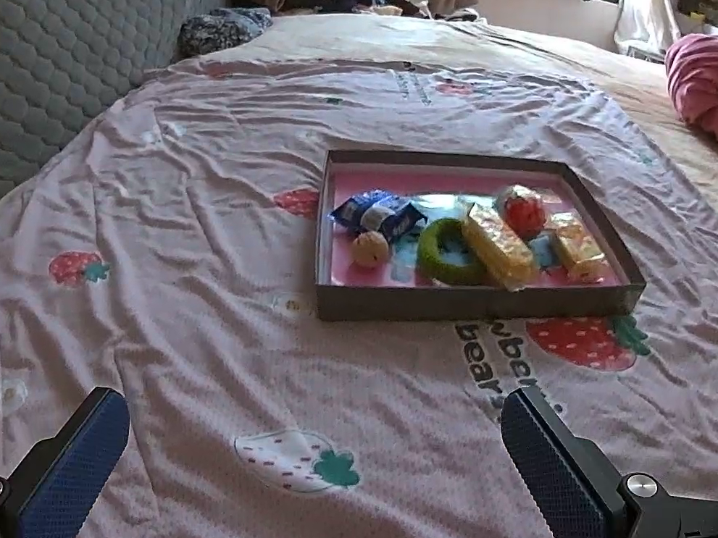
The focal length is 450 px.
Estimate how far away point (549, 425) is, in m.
0.088
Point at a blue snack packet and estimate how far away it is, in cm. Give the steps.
Location: (388, 214)
Edges: (340, 205), (416, 223)
Span in pixels = √((416 - 340)² + (223 - 205)²) = 78 px
Real span ≈ 7.7 cm
Depth = focal length × real span / span in pixels = 450 × 7.7 / 78 = 44.4 cm
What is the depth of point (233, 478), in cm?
24.2
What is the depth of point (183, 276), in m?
0.390
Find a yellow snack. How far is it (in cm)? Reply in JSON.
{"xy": [493, 240], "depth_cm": 35.2}
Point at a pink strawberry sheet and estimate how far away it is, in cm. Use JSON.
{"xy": [316, 521], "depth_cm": 22.0}
